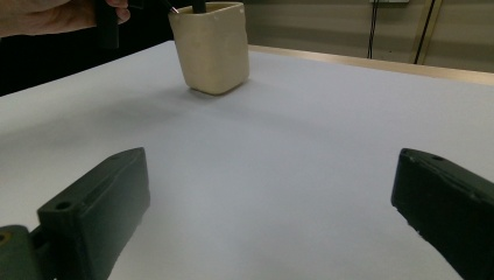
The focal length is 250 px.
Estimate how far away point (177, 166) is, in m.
0.24
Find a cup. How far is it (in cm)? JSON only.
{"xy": [211, 47], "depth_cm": 31.6}
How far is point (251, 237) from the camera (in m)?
0.17
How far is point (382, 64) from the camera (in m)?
0.44
